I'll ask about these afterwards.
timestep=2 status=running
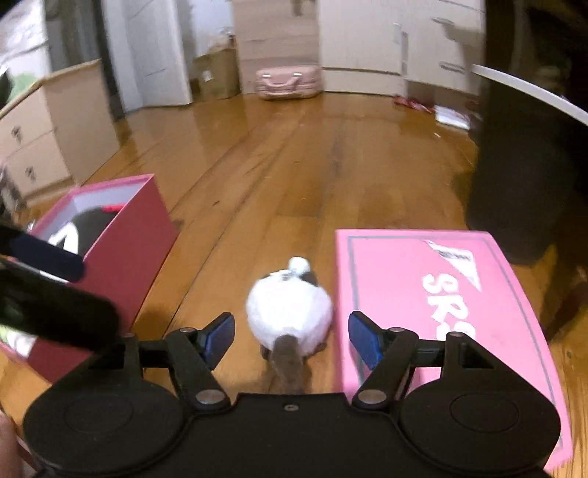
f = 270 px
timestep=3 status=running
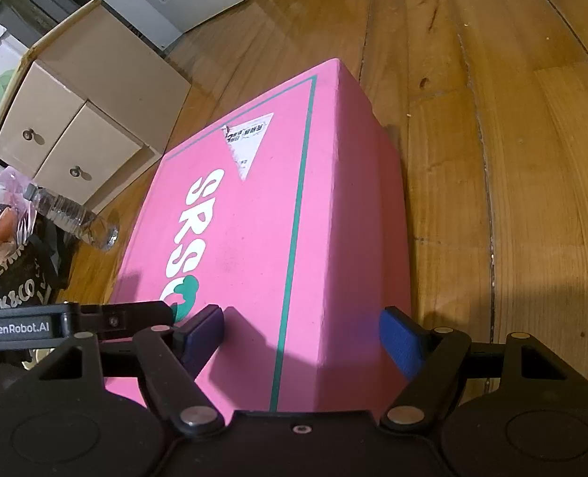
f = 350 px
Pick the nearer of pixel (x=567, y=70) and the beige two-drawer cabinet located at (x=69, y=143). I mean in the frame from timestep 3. pixel (x=567, y=70)
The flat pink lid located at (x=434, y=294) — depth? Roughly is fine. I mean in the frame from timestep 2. Close to 0.21 meters.
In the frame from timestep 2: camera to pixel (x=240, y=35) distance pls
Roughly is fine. 1.01 meters.
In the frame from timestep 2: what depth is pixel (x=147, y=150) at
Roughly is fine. Close to 0.74 meters.
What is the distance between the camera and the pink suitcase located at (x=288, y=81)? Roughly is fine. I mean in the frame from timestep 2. Maybe 0.95 meters.
